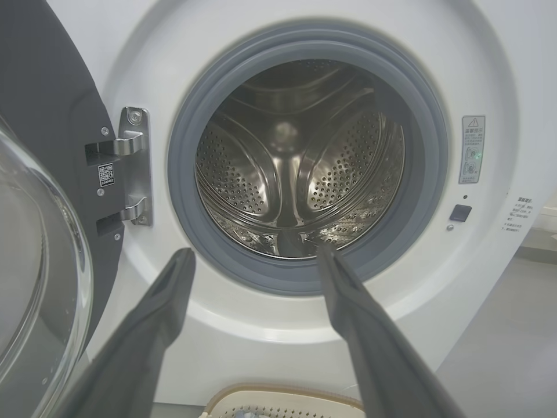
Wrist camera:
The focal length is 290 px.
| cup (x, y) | Not in view. |
| the point at 530,271 depth estimate | 46.8 inches. |
| washing machine door (x, y) | 38,87 |
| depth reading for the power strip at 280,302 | Not visible. |
